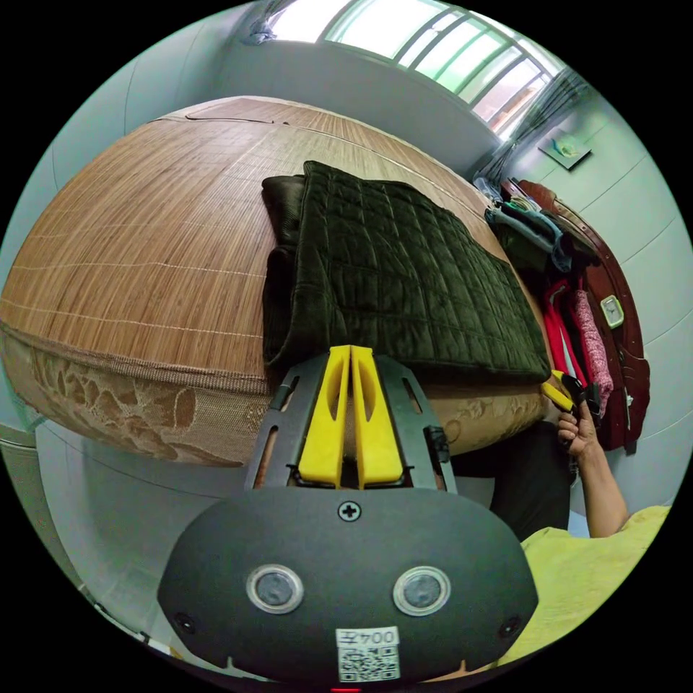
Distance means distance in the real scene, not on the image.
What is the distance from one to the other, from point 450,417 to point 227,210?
1.321 feet

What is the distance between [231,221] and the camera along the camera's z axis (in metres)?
0.20

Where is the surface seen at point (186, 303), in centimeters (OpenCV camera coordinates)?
(-15.0, -4.6, 15.1)

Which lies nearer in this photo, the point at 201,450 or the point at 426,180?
the point at 201,450

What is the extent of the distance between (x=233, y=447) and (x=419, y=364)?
0.609ft

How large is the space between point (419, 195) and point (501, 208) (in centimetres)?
69.1

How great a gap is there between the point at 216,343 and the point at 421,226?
359 mm

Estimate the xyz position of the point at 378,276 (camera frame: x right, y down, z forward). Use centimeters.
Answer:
(3.2, -8.0, 20.3)

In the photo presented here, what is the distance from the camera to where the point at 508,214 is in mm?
610

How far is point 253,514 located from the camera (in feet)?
0.14

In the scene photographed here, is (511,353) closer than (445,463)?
No

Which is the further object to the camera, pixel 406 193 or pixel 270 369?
pixel 406 193

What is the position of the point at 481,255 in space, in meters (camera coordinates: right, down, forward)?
(0.336, -0.243, 0.413)

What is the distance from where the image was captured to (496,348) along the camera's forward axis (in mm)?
250

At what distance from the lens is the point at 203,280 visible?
0.16 metres

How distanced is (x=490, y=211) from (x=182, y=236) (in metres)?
1.23

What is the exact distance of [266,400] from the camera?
0.511ft

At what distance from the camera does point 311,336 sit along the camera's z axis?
0.14 metres

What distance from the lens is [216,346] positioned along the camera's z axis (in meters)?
0.15

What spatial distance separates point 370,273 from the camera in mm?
199

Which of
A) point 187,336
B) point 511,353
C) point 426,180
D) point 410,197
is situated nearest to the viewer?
point 187,336

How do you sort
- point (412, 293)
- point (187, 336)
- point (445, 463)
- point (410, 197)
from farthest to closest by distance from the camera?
point (410, 197) → point (412, 293) → point (187, 336) → point (445, 463)

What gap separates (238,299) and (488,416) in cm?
38.1
